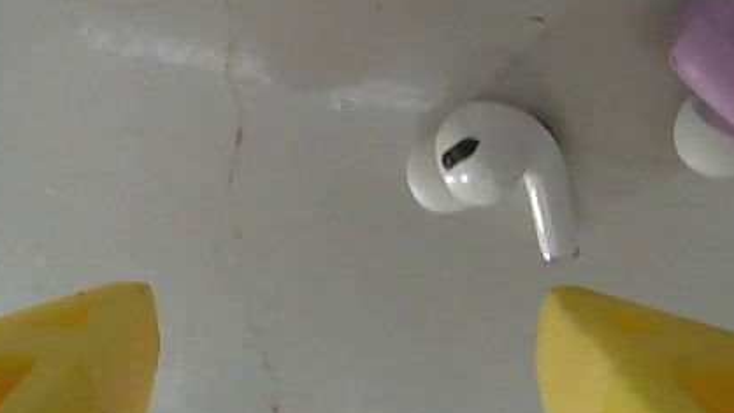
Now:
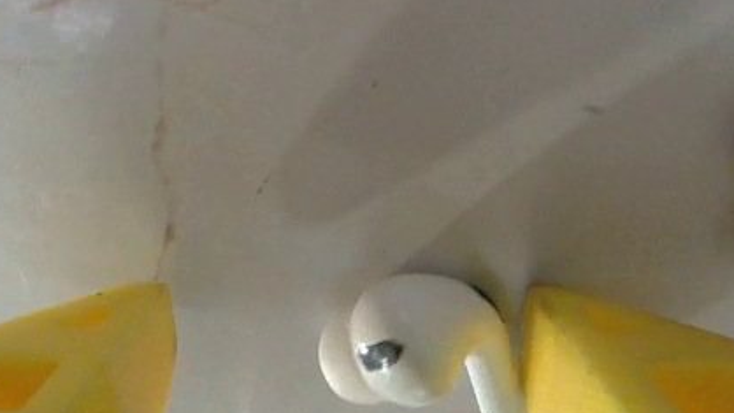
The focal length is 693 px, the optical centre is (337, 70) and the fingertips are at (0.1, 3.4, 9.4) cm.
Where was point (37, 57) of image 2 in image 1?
[147, 1]
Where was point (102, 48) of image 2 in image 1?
out of view
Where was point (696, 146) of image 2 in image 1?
[617, 42]
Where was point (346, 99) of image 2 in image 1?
[360, 19]
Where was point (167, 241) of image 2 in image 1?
[238, 142]
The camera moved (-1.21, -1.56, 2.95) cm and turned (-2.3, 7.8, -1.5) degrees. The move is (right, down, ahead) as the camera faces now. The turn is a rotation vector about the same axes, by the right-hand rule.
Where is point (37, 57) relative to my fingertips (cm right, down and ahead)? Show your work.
In image 1: (147, 1)
Lens distortion: small
With the camera's turn undone = (147, 1) rotated by (2.3, -7.8, 1.5) degrees = (42, -38)
Disparity in y = -38 − 57 = -95 px
Pixels from centre = -38 − 70 = -108 px
Depth = (focal length × move down − pixels from centre × move ahead) / disparity = (693 × (-1.56) − (-108) × 2.95) / (-95) = (-1081.08 − (-318.6)) / (-95) = -762.48 / (-95) = 8.0 cm
Right of the camera = (x − centre x) × depth / focal length = (37 − 337) × 8.0 / 693 = -3.5 cm
Down from the camera = (y − centre y) × depth / focal length = (57 − 70) × 8.0 / 693 = -0.2 cm
Offset = (right, down, depth) − fingertips = (-3.5, -0.2, 8.0) − (0.1, 3.4, 9.4) = (-3.6, -3.6, -1.4) cm
Would closing now pinch that exact spot? no
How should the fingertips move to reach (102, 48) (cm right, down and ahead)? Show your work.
In image 1: out of view, so can't triangulate
Depth by eye ≈ 7.9 cm
Right of the camera = (x − centre x) × depth / focal length = (102 − 337) × 7.9 / 693 = -2.7 cm
Down from the camera = (y − centre y) × depth / focal length = (48 − 70) × 7.9 / 693 = -0.3 cm
Offset = (right, down, depth) − fingertips = (-2.7, -0.3, 7.9) − (0.1, 3.4, 9.4) = (-2.8, -3.7, -1.5) cm
Would closing now pinch that exact spot? no
